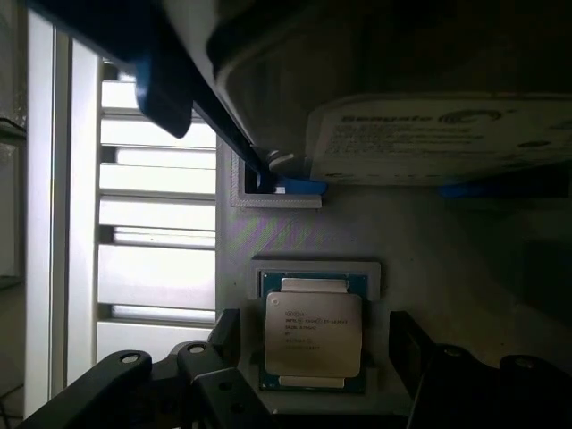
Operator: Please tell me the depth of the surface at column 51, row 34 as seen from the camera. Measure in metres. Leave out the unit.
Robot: 0.170
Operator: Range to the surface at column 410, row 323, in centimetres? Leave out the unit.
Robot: 13.3
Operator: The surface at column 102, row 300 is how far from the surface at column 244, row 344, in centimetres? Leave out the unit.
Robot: 7.7
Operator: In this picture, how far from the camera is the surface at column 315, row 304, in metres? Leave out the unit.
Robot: 0.153
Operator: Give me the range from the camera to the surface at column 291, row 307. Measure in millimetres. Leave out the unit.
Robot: 153
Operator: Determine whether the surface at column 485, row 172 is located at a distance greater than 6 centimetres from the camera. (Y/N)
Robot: Y.
